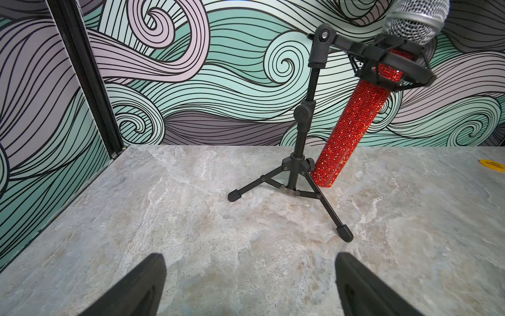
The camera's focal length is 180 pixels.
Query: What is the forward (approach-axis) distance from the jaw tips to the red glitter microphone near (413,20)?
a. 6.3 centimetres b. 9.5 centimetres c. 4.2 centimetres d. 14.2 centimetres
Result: d
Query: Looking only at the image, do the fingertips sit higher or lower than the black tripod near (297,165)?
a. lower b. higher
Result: a
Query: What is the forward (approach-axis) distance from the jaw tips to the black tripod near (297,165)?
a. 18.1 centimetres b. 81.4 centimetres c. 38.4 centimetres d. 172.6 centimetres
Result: a
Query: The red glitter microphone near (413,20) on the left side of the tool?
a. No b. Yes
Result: a
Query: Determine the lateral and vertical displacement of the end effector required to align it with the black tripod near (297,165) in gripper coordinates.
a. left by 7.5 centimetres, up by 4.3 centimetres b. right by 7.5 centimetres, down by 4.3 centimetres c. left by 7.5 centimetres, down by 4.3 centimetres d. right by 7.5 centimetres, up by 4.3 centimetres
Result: b
